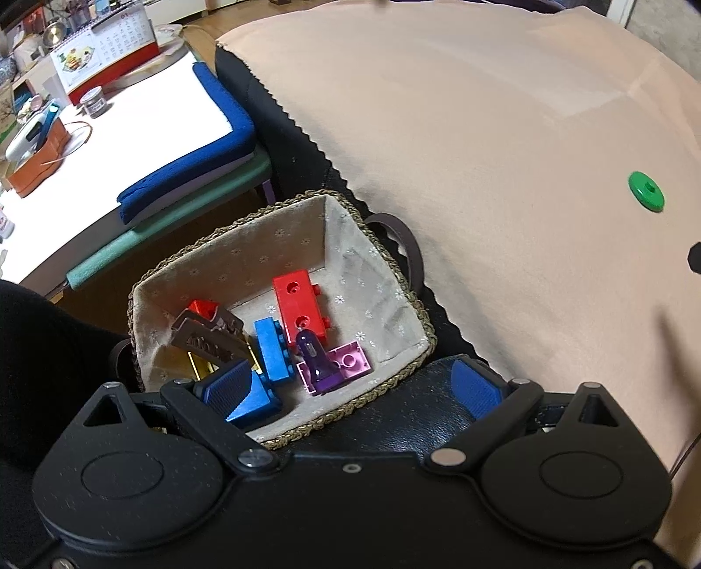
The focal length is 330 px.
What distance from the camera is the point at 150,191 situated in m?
0.36

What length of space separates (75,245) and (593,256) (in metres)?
0.59

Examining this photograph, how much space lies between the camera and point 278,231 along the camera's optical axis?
307 mm

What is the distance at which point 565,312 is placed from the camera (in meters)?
0.20

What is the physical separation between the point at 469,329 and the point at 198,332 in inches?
8.79

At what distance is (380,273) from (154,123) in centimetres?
47.7

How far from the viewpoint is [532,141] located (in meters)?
0.26

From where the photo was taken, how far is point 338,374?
10.73 inches

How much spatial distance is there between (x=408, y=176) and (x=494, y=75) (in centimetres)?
22.4

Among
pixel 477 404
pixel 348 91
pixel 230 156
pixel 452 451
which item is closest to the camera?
pixel 452 451

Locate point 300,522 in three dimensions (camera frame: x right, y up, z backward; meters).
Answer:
(-0.009, -0.039, -0.043)

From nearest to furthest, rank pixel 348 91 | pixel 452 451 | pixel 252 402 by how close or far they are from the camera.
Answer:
pixel 452 451 → pixel 252 402 → pixel 348 91

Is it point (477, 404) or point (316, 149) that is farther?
point (316, 149)

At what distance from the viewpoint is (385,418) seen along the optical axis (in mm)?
206

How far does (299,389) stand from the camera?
0.30 m

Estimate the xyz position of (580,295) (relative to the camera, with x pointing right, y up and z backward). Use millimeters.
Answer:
(166, -8, -198)

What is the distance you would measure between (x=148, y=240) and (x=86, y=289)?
13.7 centimetres

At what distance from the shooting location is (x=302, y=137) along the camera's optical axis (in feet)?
1.10

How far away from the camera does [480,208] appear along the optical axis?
23.6 cm

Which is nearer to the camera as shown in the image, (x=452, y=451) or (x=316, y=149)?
(x=452, y=451)

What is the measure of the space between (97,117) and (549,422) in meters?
0.83

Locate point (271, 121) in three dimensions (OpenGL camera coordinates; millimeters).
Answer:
(-106, 211, -377)

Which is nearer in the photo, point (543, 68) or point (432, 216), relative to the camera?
point (432, 216)
